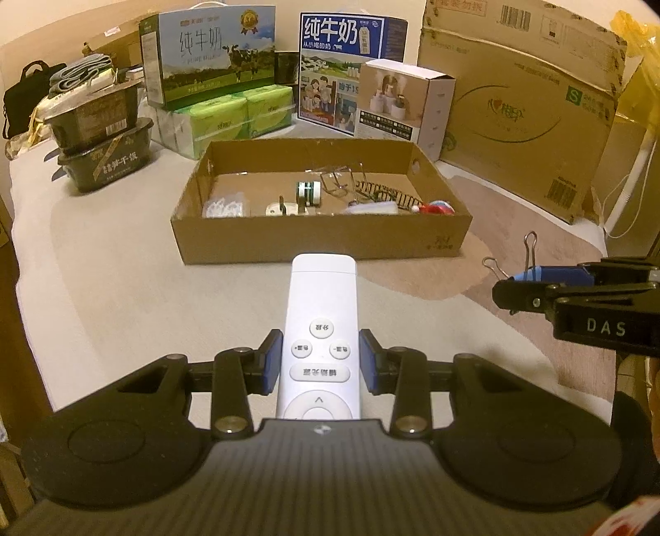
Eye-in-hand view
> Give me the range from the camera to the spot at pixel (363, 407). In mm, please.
230
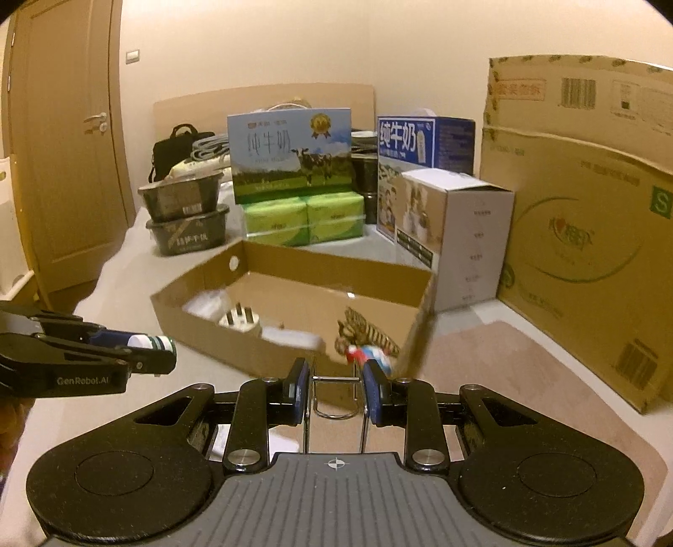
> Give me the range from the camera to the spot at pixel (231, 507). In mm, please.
42
